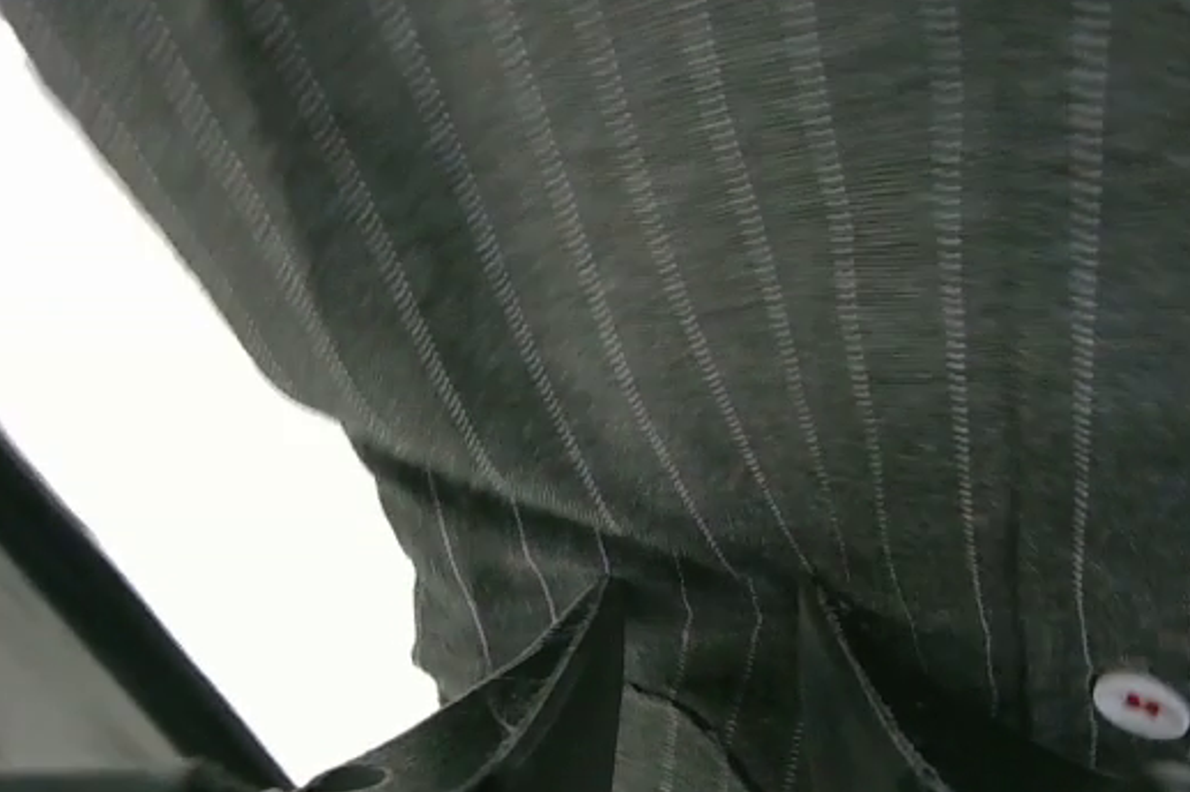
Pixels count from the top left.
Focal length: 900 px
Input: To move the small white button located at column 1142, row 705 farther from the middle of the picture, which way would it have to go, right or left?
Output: right
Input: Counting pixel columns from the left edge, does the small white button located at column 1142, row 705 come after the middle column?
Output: yes
